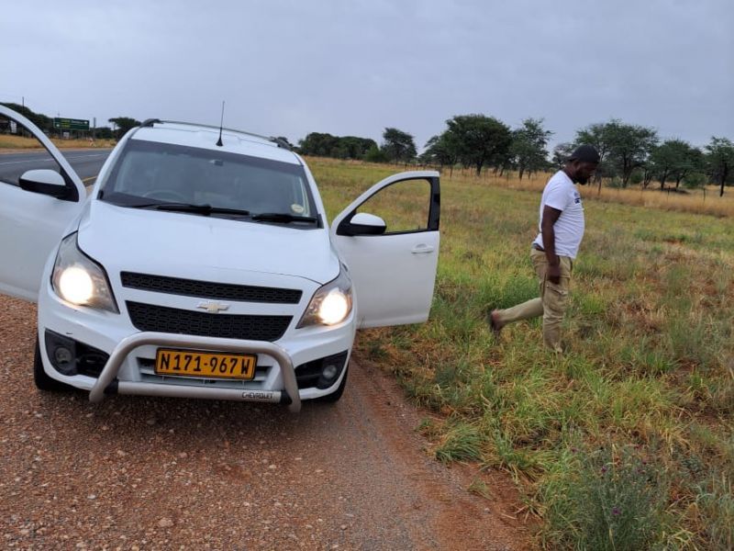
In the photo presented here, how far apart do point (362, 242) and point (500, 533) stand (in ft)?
6.69

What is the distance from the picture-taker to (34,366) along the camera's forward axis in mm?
3268

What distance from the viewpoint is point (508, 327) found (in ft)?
17.9

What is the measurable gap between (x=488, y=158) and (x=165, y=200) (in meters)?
52.9

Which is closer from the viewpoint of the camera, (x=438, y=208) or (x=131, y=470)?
(x=131, y=470)

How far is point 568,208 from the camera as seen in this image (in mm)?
4348

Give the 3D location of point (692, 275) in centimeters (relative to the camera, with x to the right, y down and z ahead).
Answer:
(462, -1, 830)

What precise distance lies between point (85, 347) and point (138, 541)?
3.16 ft

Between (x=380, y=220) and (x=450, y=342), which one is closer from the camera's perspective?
(x=380, y=220)

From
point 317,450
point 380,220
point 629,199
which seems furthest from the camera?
point 629,199

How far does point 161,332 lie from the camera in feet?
8.86

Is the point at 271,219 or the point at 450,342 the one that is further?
the point at 450,342

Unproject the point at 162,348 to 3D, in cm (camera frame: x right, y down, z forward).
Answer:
(-95, 34, 273)

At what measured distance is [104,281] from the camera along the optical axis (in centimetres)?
276

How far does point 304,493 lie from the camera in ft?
8.99

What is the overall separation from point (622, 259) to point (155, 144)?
7509 millimetres

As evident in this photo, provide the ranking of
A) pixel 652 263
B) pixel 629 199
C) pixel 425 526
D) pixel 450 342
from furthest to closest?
1. pixel 629 199
2. pixel 652 263
3. pixel 450 342
4. pixel 425 526

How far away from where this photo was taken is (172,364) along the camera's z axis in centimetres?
275

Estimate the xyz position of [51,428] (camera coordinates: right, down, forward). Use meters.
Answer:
(-1.59, 0.77, 2.95)

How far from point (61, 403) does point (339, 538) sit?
177cm

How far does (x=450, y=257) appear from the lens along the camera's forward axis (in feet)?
27.8

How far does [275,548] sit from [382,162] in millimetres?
67363

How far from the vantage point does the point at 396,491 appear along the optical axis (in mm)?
2871
